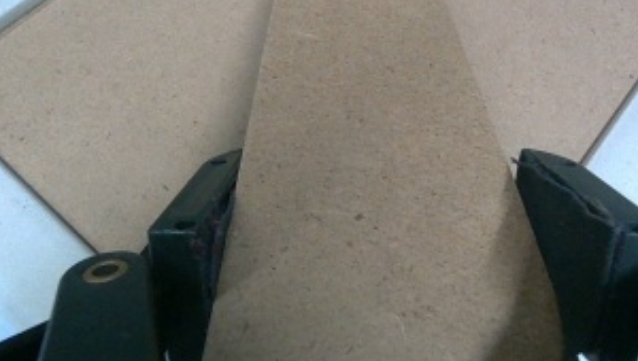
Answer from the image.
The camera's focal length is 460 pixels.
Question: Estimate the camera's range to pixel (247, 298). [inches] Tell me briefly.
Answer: Roughly 3.2 in.

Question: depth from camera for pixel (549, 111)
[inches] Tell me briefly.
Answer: About 6.2 in from the camera.

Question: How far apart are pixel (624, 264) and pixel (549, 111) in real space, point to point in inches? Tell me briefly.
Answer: Just about 4.0 in.

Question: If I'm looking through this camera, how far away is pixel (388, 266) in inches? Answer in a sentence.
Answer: It's 3.2 in away.

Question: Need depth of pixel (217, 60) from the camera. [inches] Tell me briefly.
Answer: 6.4 in from the camera.

